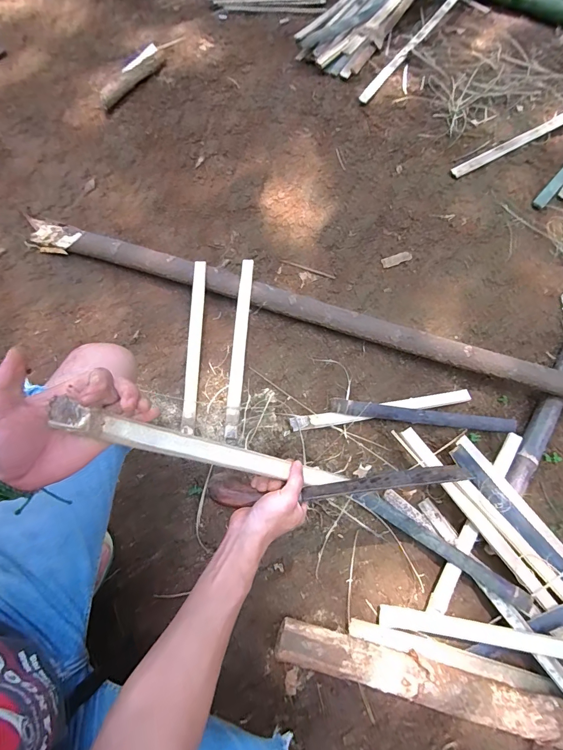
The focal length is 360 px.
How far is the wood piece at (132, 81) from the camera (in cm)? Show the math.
Edges: (101, 103), (163, 51)
Actual size ≈ 26.8 cm
Apparent size = √((163 - 101)² + (103 - 51)²) = 81 px
Depth = focal length × actual size / apparent size = 360 × 26.8 / 81 = 119.1 cm
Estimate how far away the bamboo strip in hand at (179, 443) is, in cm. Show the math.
Edges: (51, 407), (322, 484)
Actual size ≈ 33.7 cm
Apparent size = √((322 - 51)² + (484 - 407)²) = 282 px
Depth = focal length × actual size / apparent size = 360 × 33.7 / 282 = 43.0 cm
